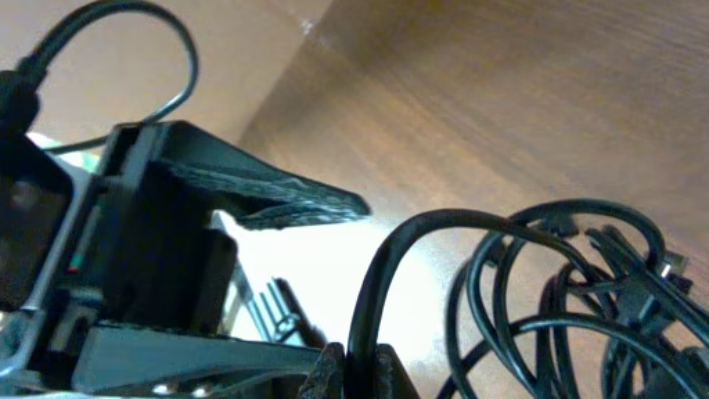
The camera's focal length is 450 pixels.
Input: Based on this photo, what's the distance between pixel <542, 286> and pixel <47, 172>?
A. 400 millimetres
B. 615 millimetres
Output: A
Input: Estimate, in the real 3D scene, the distance from pixel <501, 89> to pixel <223, 101>.
A. 1202 millimetres
B. 554 millimetres
Output: B
Input: please estimate depth for pixel <312, 323>
A. 614 millimetres
B. 384 millimetres
C. 241 millimetres
D. 151 millimetres
Output: A
